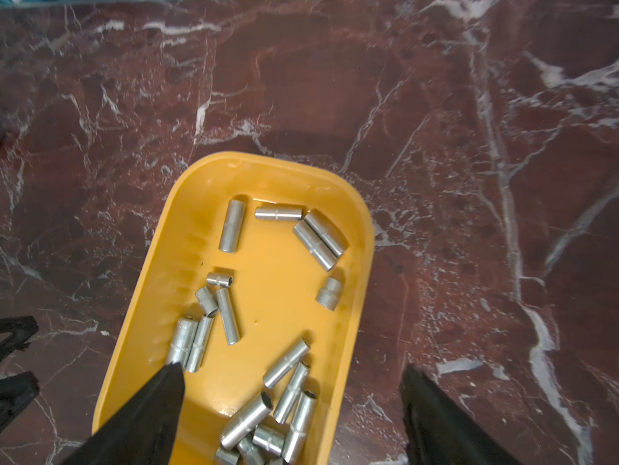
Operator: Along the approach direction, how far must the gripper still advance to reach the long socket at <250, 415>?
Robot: 6.5 cm.
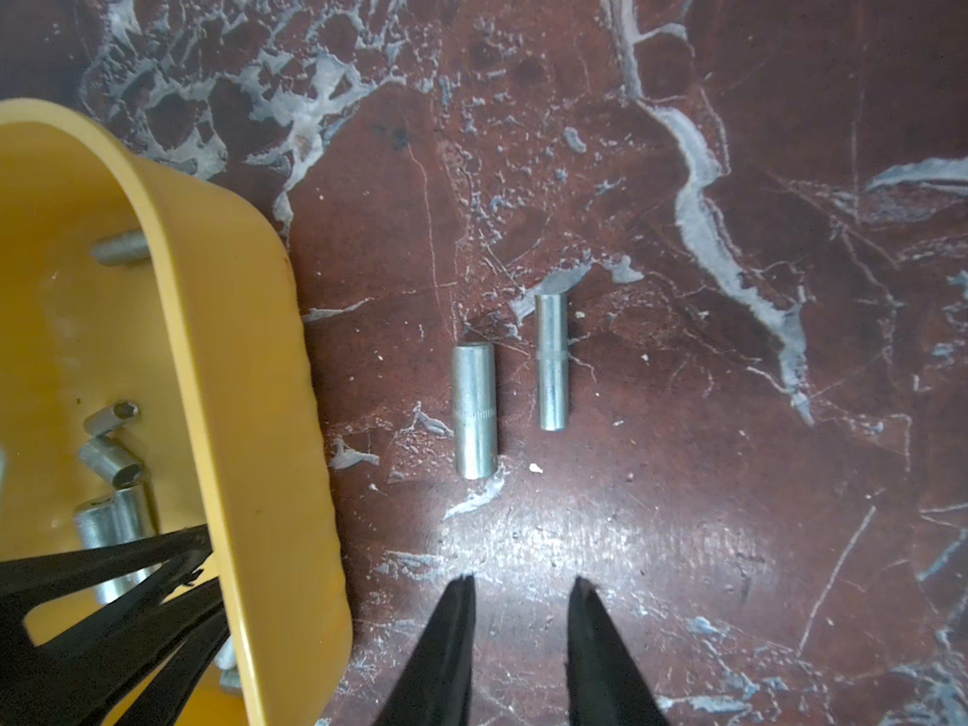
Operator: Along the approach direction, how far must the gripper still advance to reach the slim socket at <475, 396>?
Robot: 7.2 cm.
